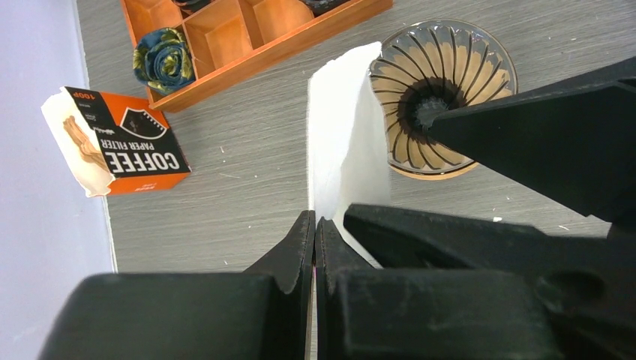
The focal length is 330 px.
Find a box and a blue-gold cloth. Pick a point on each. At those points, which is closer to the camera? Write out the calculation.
Box: at (115, 139), depth ≈ 39.7 cm
Blue-gold cloth: at (162, 61), depth ≈ 45.0 cm
Depths: 39.7 < 45.0
Closer: box
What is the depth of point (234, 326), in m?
0.031
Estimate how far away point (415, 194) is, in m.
0.392
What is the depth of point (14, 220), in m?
0.479
